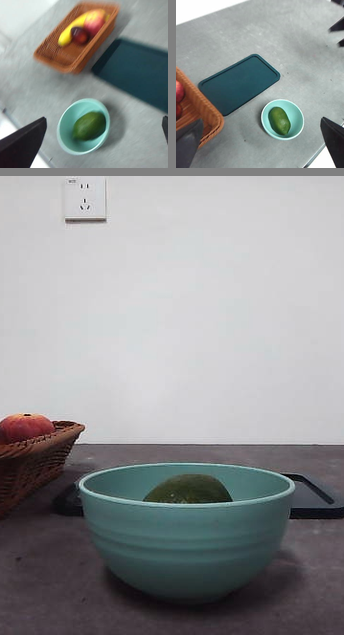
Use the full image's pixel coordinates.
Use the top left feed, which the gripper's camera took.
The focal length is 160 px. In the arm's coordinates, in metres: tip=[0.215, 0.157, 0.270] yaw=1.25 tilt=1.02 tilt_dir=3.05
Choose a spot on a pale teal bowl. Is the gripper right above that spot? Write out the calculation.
Pale teal bowl: at (67, 126)
Going straight down, the gripper lands at: (148, 166)
Error right in the picture ~ -0.167 m
Error up in the picture ~ 0.084 m
Picture right, in the arm's axes = (cos(yaw), sin(yaw)) = (cos(1.25), sin(1.25)) = (0.315, 0.949)
Picture up, in the arm's axes = (-sin(yaw), cos(yaw)) = (-0.949, 0.315)
Move = error right * picture right + error up * picture up = -0.167 * (0.315, 0.949) + 0.084 * (-0.949, 0.315) = (-0.132, -0.132) m
Target = tip + move = (0.215, 0.157) + (-0.132, -0.132) = (0.083, 0.025) m
Length of the move = sqrt((-0.132)**2 + (-0.132)**2) = 0.187 m
Lined up (within 0.02 m)? 0.187 >= 0.02, so no
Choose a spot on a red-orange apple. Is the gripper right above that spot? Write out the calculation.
Red-orange apple: at (94, 21)
Going straight down, the gripper lands at: (148, 166)
Error right in the picture ~ -0.094 m
Error up in the picture ~ 0.405 m
Picture right, in the arm's axes = (cos(yaw), sin(yaw)) = (cos(1.25), sin(1.25)) = (0.315, 0.949)
Picture up, in the arm's axes = (-sin(yaw), cos(yaw)) = (-0.949, 0.315)
Move = error right * picture right + error up * picture up = -0.094 * (0.315, 0.949) + 0.405 * (-0.949, 0.315) = (-0.414, 0.038) m
Target = tip + move = (0.215, 0.157) + (-0.414, 0.038) = (-0.199, 0.195) m
Length of the move = sqrt((-0.414)**2 + 0.038**2) = 0.416 m
Lined up (within 0.02 m)? 0.416 >= 0.02, so no
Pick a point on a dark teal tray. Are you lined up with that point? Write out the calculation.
Dark teal tray: at (148, 74)
Going straight down, the gripper lands at: (148, 166)
Error right in the picture ~ 0.037 m
Error up in the picture ~ 0.216 m
Picture right, in the arm's axes = (cos(yaw), sin(yaw)) = (cos(1.25), sin(1.25)) = (0.315, 0.949)
Picture up, in the arm's axes = (-sin(yaw), cos(yaw)) = (-0.949, 0.315)
Move = error right * picture right + error up * picture up = 0.037 * (0.315, 0.949) + 0.216 * (-0.949, 0.315) = (-0.193, 0.103) m
Target = tip + move = (0.215, 0.157) + (-0.193, 0.103) = (0.022, 0.260) m
Length of the move = sqrt((-0.193)**2 + 0.103**2) = 0.219 m
Lined up (within 0.02 m)? 0.219 >= 0.02, so no
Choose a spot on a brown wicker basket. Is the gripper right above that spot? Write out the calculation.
Brown wicker basket: at (77, 37)
Going straight down, the gripper lands at: (148, 166)
Error right in the picture ~ -0.160 m
Error up in the picture ~ 0.375 m
Picture right, in the arm's axes = (cos(yaw), sin(yaw)) = (cos(1.25), sin(1.25)) = (0.315, 0.949)
Picture up, in the arm's axes = (-sin(yaw), cos(yaw)) = (-0.949, 0.315)
Move = error right * picture right + error up * picture up = -0.160 * (0.315, 0.949) + 0.375 * (-0.949, 0.315) = (-0.406, -0.034) m
Target = tip + move = (0.215, 0.157) + (-0.406, -0.034) = (-0.191, 0.123) m
Length of the move = sqrt((-0.406)**2 + (-0.034)**2) = 0.407 m
Lined up (within 0.02 m)? 0.407 >= 0.02, so no
